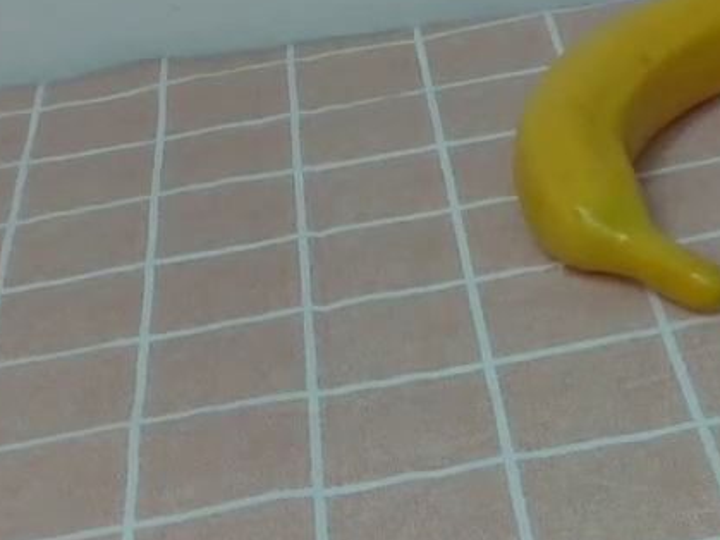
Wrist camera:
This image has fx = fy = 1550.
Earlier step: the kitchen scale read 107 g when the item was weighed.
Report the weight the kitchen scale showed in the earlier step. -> The kitchen scale showed 107 g.
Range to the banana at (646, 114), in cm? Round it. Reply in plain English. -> Roughly 44 cm from the viewpoint.
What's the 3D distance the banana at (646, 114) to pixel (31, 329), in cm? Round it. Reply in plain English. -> That's roughly 18 cm.
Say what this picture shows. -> A yellow banana lies on a pinkish-brown cloth with a grid of white lines.
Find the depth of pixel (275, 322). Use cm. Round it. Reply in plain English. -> Around 41 cm.
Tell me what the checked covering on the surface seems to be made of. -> It seems to be made of fabric, like a tablecloth.
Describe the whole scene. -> A pinkish-brown cloth with white grid lines covers most of the view, with a plain pale surface behind it at the top. A curved yellow banana rests on the right side, partly cut off by the edge of the picture. The rest of the cloth is empty.
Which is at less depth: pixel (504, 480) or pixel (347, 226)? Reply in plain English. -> Pixel (504, 480) is the nearer one.
